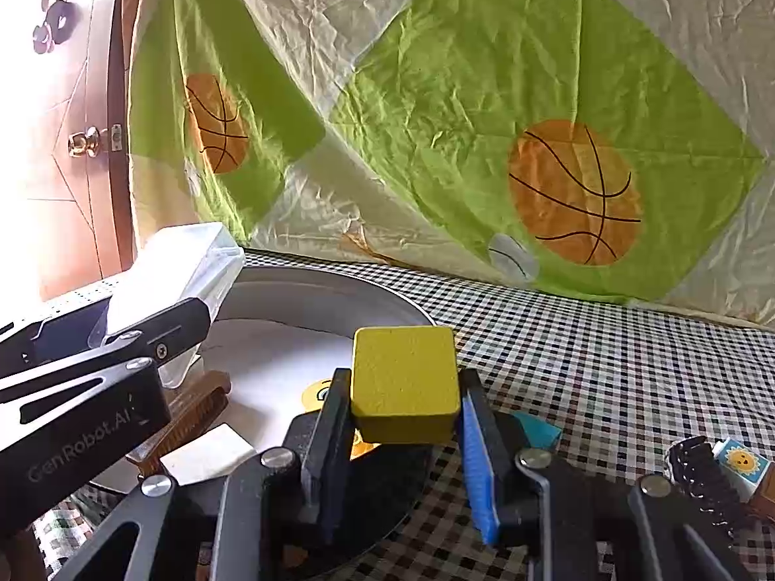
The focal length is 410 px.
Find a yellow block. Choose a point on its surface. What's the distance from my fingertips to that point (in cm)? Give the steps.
Where the fingertips would meet: pixel (405, 387), depth ≈ 12.9 cm
Yellow block: pixel (403, 391), depth ≈ 10.5 cm
Forward = object depth - fingertip depth = 10.5 - 12.9 = -2.4 cm
Right of the fingertips ≈ -0.1 cm
Down from the fingertips ≈ -0.6 cm
Distance = √(forward² + right² + down²) = √((-2.4)² + (-0.1)² + (-0.6)²) = 2.5 cm
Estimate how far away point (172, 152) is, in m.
0.612
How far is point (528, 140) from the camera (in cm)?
40.6
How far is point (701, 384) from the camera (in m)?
0.283
